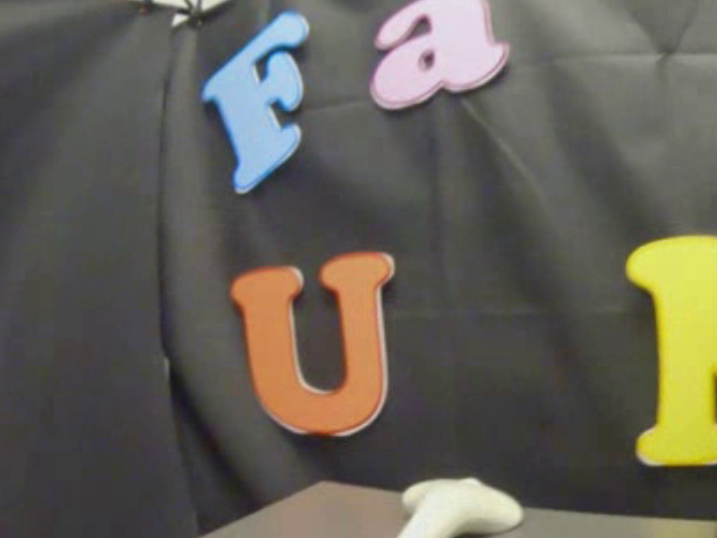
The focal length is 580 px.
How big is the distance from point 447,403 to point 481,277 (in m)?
0.195

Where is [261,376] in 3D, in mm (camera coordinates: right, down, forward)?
(-161, 192, 919)

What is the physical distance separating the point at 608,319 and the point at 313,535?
431 mm

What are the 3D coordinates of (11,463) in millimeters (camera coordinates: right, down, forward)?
(-590, 304, 759)

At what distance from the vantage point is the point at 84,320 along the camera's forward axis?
0.929 meters

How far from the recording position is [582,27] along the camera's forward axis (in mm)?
681

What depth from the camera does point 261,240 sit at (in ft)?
3.103

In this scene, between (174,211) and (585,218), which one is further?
(174,211)

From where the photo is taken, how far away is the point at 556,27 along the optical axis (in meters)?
0.698

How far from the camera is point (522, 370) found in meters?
0.687

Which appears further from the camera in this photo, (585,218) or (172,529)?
(172,529)

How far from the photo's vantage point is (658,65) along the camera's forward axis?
62.3 cm

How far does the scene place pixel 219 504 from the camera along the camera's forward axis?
3.176 ft

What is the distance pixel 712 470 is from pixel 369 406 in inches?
18.82

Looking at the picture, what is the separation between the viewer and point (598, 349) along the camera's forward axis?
0.630 m

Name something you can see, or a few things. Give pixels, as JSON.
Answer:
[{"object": "garment steamer", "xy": [433, 537]}]

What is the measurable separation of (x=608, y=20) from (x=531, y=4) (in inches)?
4.51

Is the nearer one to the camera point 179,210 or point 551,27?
point 551,27
